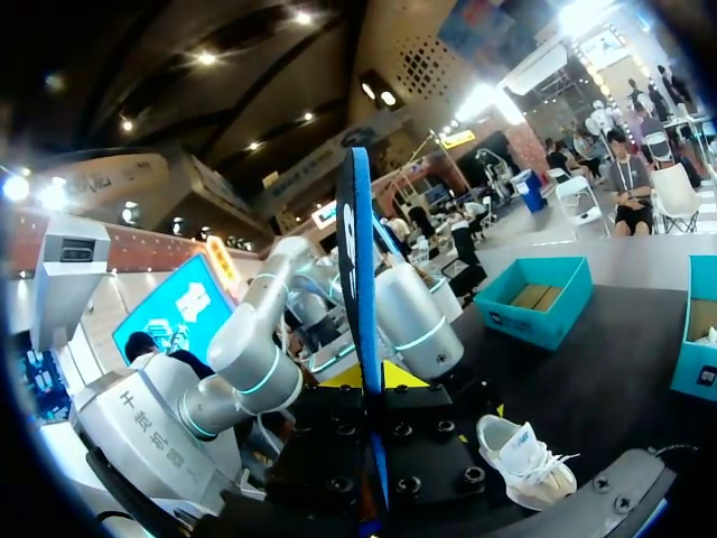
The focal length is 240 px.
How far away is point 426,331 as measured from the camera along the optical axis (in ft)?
1.100

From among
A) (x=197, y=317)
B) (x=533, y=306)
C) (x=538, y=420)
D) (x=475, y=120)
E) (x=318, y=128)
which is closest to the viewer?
(x=538, y=420)

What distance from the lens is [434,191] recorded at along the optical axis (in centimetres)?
618.8

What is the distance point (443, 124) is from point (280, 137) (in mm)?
4418

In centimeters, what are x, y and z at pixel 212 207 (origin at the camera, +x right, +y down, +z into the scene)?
(-364.4, -151.9, 422.5)

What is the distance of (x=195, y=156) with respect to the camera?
12.416ft

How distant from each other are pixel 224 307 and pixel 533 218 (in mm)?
4755

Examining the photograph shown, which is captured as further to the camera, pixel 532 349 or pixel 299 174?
pixel 299 174

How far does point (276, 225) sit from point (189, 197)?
11.204 feet

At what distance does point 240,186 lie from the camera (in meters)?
5.853

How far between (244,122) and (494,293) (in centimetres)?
602.4

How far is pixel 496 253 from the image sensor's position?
1.688m

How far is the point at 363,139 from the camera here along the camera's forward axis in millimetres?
5991

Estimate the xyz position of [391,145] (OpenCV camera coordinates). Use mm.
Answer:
(484, -3761, 6062)

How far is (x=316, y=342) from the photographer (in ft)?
7.095

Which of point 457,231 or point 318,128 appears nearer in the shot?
point 457,231

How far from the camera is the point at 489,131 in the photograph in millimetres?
4948

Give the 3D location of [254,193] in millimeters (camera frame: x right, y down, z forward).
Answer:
(-3783, -2596, 6446)

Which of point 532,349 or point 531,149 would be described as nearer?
point 532,349

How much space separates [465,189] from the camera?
19.731 feet

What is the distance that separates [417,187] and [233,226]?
5228 mm

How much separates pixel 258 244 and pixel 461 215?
19.390ft

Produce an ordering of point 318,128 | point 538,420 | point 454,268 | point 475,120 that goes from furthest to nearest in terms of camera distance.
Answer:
point 318,128, point 475,120, point 454,268, point 538,420
